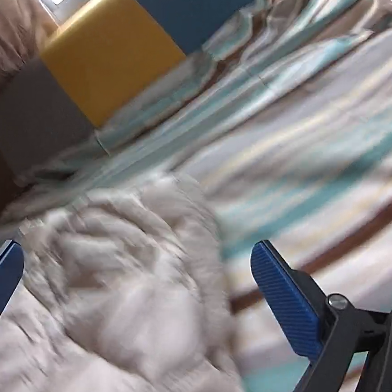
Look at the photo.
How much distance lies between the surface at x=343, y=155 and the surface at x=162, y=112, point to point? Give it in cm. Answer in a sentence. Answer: Going straight from the surface at x=343, y=155 to the surface at x=162, y=112 covers 63.8 centimetres.
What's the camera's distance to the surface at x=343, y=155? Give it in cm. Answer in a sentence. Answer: In this image, the depth of the surface at x=343, y=155 is roughly 23.4 centimetres.
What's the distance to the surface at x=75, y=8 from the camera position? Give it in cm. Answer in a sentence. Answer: Relative to the camera, the surface at x=75, y=8 sits at a depth of 89.4 centimetres.
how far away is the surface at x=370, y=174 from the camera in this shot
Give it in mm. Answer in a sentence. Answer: The surface at x=370, y=174 appears at a camera distance of 206 millimetres.
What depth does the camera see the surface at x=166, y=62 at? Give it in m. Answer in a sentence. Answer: In camera coordinates, the surface at x=166, y=62 has a depth of 0.806 metres.
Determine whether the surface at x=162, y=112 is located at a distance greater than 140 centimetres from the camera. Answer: No
